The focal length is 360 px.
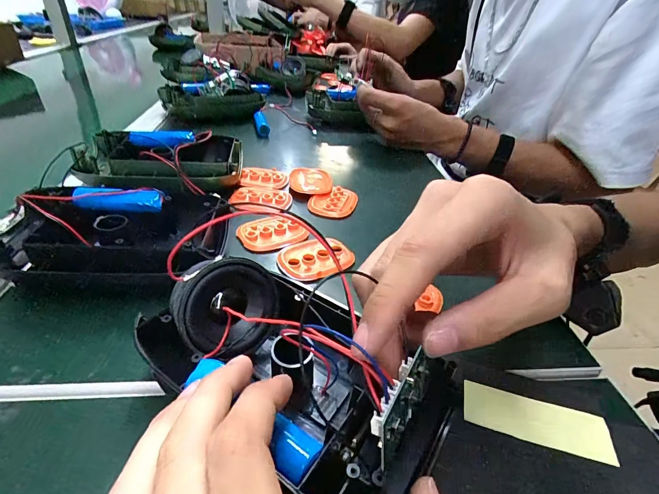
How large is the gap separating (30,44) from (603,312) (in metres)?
1.432

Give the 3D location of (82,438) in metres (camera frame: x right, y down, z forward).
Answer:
(-0.122, 0.095, 0.176)

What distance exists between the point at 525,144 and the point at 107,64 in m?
2.000

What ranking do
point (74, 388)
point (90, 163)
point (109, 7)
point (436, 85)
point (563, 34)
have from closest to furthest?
point (74, 388) → point (90, 163) → point (563, 34) → point (436, 85) → point (109, 7)

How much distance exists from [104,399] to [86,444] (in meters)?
0.022

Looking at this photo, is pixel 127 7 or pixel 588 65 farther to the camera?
pixel 127 7

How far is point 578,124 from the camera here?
0.463m

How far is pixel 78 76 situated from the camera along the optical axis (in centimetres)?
105.6

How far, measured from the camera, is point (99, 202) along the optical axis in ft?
0.914

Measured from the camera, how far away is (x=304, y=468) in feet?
0.441

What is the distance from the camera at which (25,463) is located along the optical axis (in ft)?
0.544

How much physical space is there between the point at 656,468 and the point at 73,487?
279 mm

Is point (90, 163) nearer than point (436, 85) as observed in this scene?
Yes

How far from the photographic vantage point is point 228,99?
1.857 feet

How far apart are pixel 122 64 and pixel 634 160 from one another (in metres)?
2.075

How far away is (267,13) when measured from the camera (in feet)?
3.867

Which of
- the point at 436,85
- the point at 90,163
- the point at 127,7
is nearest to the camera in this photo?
the point at 90,163

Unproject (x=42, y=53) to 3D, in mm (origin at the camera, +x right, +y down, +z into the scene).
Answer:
(-820, -555, 1018)

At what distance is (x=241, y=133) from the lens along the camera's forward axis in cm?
53.9

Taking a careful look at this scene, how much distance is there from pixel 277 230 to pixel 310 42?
3.961ft

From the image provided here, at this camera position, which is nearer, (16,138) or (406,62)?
(16,138)

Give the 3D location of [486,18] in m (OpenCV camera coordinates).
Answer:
(0.264, -0.384, 0.599)

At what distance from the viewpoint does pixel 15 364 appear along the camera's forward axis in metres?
0.200
